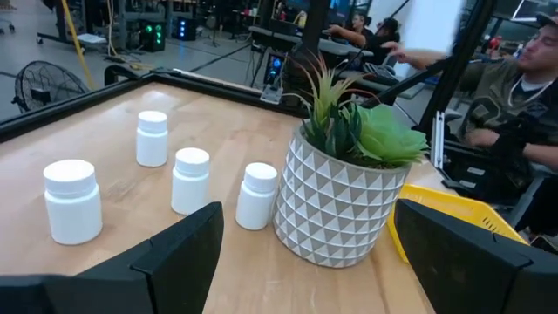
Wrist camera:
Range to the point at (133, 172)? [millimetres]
375 mm

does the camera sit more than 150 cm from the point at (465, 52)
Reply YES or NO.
NO

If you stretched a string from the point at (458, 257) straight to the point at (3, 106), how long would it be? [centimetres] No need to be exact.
287 cm

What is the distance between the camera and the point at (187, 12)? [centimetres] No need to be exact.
458 cm

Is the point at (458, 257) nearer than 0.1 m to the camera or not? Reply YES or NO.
YES

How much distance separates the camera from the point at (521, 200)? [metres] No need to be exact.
1.24 m

